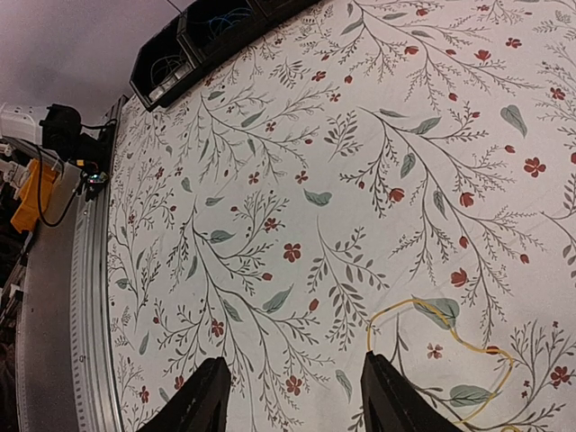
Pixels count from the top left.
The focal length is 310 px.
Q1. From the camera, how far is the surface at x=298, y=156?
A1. 0.283 m

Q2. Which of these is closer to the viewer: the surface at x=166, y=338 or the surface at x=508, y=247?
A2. the surface at x=508, y=247

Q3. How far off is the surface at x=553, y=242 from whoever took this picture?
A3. 0.148 m

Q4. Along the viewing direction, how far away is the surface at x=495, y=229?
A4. 0.173 m

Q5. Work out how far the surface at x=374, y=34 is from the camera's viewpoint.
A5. 0.302 m

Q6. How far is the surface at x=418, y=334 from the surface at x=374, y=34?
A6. 0.310 m

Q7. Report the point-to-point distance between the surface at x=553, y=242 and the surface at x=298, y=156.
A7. 0.225 m

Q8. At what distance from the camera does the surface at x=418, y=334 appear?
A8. 0.175 m

